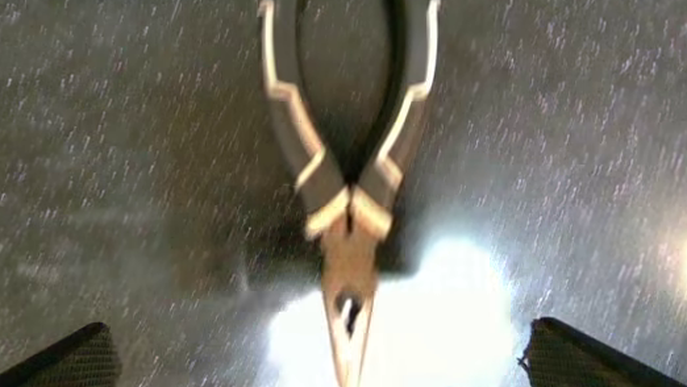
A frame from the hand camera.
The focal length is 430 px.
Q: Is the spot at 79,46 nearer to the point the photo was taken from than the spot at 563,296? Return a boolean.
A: True
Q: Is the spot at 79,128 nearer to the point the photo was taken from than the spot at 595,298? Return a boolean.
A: True
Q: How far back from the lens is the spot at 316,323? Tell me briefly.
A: Looks like 15.7cm.
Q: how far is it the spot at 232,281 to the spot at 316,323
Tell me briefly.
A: Estimated: 3.5cm.
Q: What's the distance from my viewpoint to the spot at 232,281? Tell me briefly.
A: Approximately 15.2cm.
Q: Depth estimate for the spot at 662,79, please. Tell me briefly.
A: 15.6cm from the camera.
